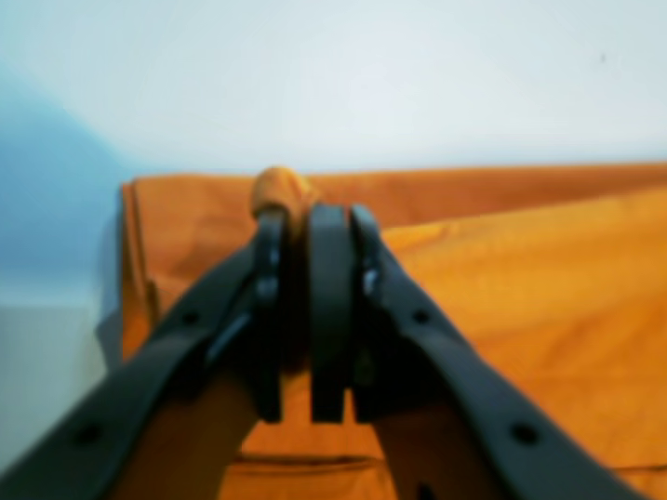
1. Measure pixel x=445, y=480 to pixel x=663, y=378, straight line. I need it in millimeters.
about 196 millimeters
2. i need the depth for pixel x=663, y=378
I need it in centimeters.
about 22.1 centimeters
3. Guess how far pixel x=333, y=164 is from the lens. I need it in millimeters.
about 187 millimeters
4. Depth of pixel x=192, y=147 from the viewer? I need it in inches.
about 7.0 inches
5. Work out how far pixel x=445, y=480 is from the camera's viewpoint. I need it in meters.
about 0.072 meters
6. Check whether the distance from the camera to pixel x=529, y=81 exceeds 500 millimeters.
no
